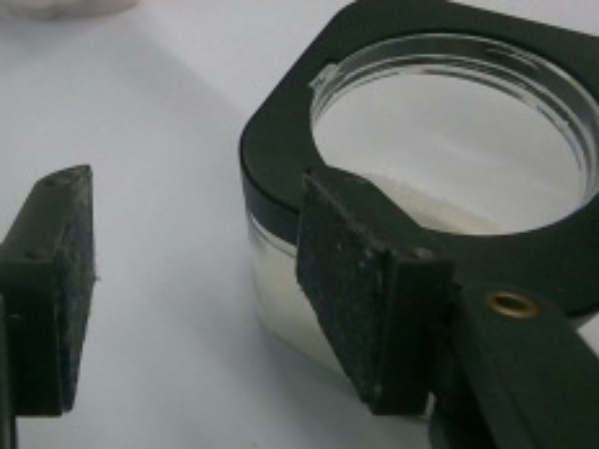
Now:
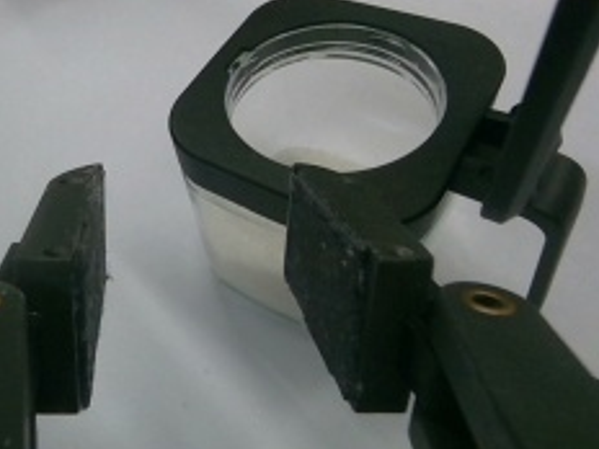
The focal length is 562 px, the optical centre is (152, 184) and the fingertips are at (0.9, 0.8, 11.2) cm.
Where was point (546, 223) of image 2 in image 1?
out of view
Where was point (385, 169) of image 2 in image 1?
[537, 234]
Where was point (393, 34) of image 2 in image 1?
[523, 50]
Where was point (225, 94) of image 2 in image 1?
[310, 115]
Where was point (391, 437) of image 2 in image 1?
out of view
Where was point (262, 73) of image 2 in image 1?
[345, 89]
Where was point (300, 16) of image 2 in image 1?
[398, 22]
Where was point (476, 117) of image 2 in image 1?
out of view
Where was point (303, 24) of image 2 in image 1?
[402, 32]
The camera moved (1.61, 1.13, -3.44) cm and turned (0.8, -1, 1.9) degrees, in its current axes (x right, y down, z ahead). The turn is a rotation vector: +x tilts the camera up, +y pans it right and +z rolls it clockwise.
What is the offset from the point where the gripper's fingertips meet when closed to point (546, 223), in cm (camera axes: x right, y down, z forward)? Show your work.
Same point in image 1: out of view, so can't triangulate
Depth ≈ 12.8 cm
Right of the camera = (x - centre x) · depth / focal length = (546 - 152) · 12.8 / 562 = 9.0 cm
Down from the camera = (y - centre y) · depth / focal length = (223 - 184) · 12.8 / 562 = 0.9 cm
From the fingertips = (right, down, depth) - fingertips = (9.0, 0.9, 12.8) - (0.9, 0.8, 11.2) = (8.1, 0.1, 1.6) cm
Would closing now pinch that exact spot? no
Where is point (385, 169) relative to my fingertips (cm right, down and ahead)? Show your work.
Same point in image 1: (537, 234)
Lens distortion: small
Without the rotation = (537, 234) rotated by (-0.8, 1, -1.9) degrees = (554, 229)
Parallax in x = 554 - 385 = 169 px
Pixels from centre = 554 - 152 = 402 px
Depth = (focal length · move right - pixels from centre · move ahead) / parallax = (562 · 1.61 - 402 · (-3.44)) / 169 = (904.82 - (-1382.88)) / 169 = 2287.7 / 169 = 13.5 cm
Right of the camera = (x - centre x) · depth / focal length = (385 - 152) · 13.5 / 562 = 5.6 cm
Down from the camera = (y - centre y) · depth / focal length = (169 - 184) · 13.5 / 562 = -0.4 cm
From the fingertips = (right, down, depth) - fingertips = (5.6, -0.4, 13.5) - (0.9, 0.8, 11.2) = (4.7, -1.2, 2.3) cm
Would closing now pinch that exact spot? no
